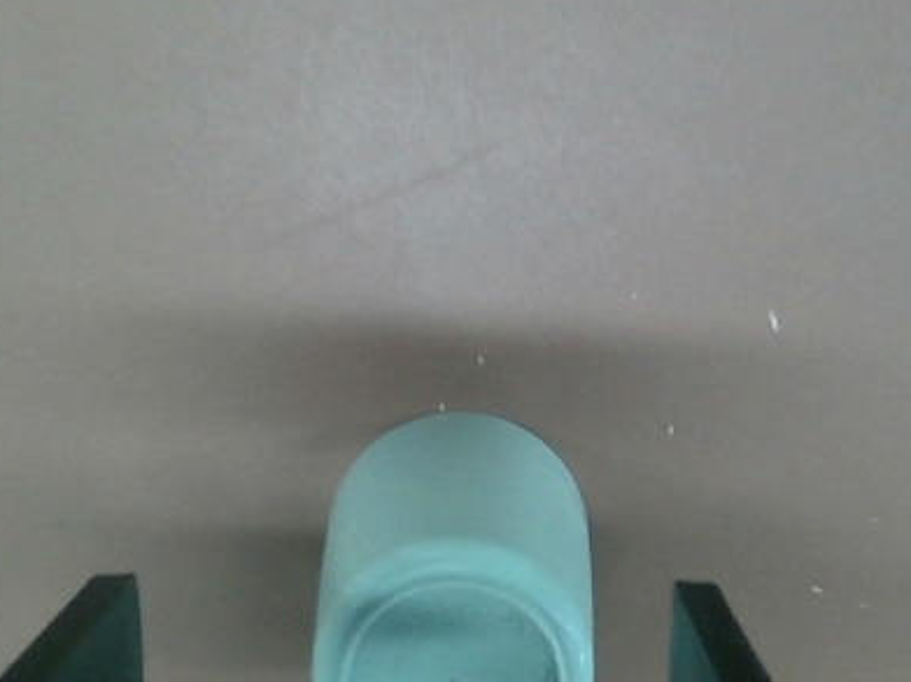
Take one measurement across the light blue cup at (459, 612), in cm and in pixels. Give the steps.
Physical span ≈ 5.5 cm
Opposite edges: (320, 612), (590, 612)
Span in pixels = 590 − 320 = 270 px
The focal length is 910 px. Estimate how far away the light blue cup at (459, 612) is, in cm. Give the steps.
Depth = focal length × physical span / span in pixels = 910 × 5.5 / 270 = 18.5 cm
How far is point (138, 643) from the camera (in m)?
0.148
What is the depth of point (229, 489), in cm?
25.9
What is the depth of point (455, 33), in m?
0.252
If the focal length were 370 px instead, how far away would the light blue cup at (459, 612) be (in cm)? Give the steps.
Depth = focal length × physical span / span in pixels = 370 × 5.5 / 270 = 7.5 cm
